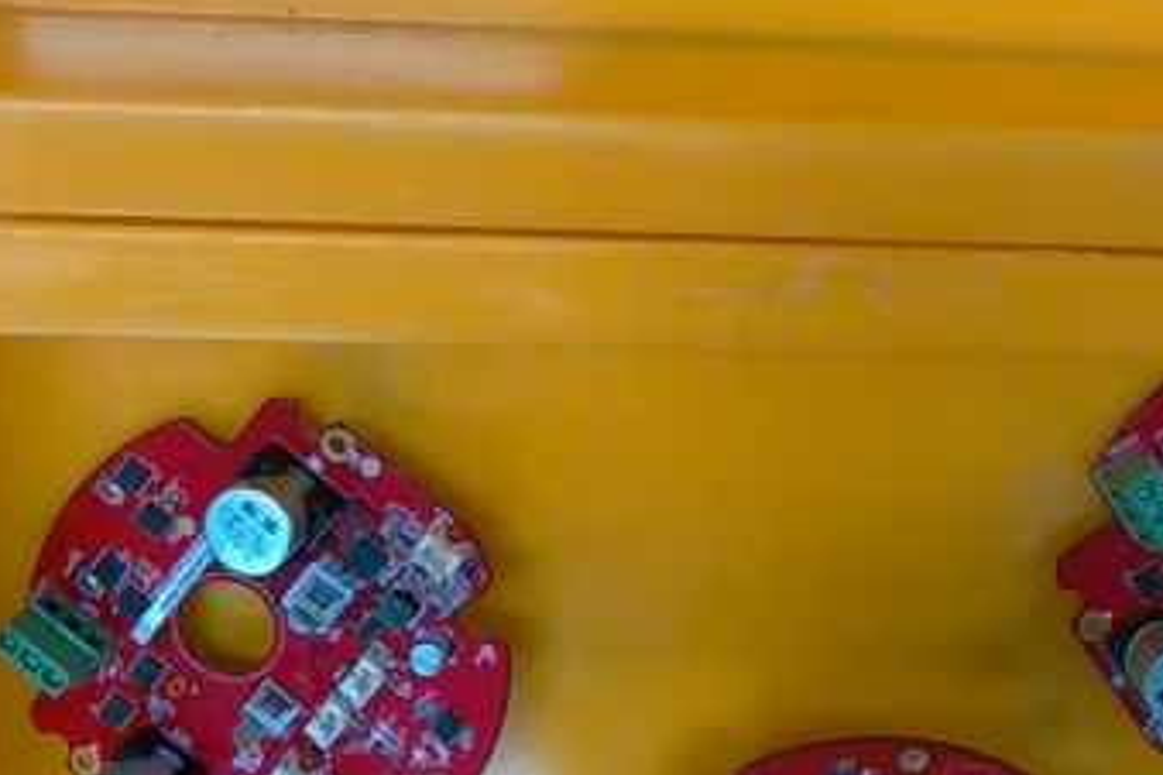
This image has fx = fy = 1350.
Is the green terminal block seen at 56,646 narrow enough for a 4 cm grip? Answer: Yep
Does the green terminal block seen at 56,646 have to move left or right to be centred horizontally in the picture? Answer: Right
